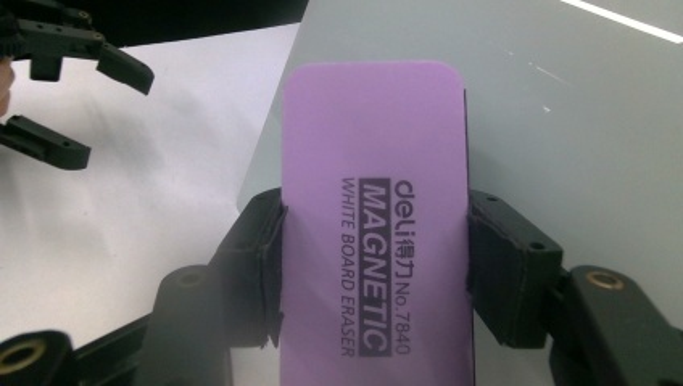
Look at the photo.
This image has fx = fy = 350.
[request] What's the 3D distance the spot at [319, 320] to the spot at [86, 240]? Give it in centimeters. Leave out the unit.
[reply] 23.4
[request] What's the camera's distance to the spot at [326, 335]? Give it in centimeters. Leave out the unit.
[reply] 7.9
[request] Give the pixel coordinates of the purple eraser.
[reply] [374, 200]
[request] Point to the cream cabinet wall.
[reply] Not visible.
